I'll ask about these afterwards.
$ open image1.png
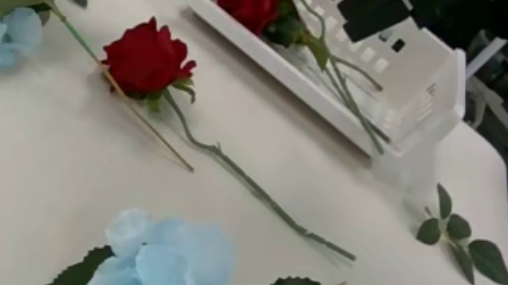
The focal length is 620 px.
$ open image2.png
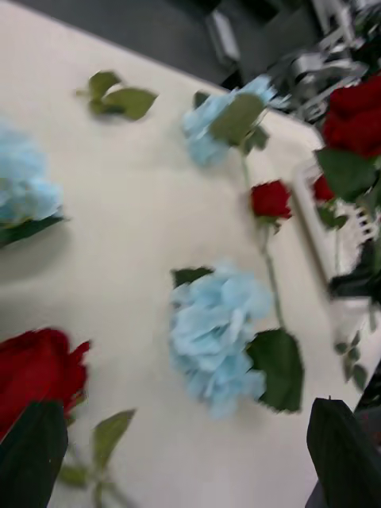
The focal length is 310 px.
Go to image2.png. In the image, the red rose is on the right.
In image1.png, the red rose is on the left.
